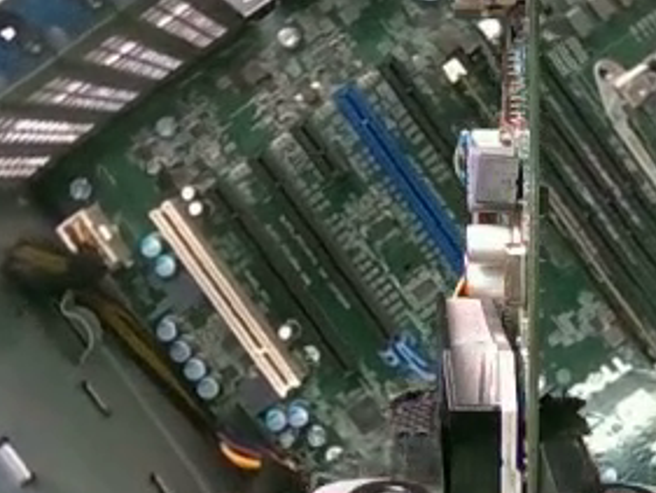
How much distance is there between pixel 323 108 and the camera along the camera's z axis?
359 millimetres

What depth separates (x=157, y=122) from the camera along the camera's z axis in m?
0.366

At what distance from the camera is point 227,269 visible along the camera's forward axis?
0.365 m

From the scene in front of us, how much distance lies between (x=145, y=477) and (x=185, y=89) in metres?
0.145

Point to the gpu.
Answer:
(496, 290)

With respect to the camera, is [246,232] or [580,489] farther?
[246,232]

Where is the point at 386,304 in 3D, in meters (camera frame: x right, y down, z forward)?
(0.023, 0.022, 0.364)

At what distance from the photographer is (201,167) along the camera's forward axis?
1.199ft

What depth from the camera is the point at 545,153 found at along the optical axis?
348 millimetres

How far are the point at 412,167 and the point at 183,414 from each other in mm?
130

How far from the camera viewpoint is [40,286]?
1.011ft

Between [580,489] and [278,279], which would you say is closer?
[580,489]

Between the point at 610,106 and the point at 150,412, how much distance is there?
0.207 metres

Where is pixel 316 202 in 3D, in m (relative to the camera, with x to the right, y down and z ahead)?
(-0.004, -0.018, 0.362)

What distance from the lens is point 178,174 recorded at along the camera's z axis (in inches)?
14.43

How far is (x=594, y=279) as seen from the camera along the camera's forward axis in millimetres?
351

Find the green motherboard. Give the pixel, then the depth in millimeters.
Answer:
[297, 220], 357 millimeters

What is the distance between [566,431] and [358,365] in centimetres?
22.8

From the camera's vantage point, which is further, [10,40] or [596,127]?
[596,127]
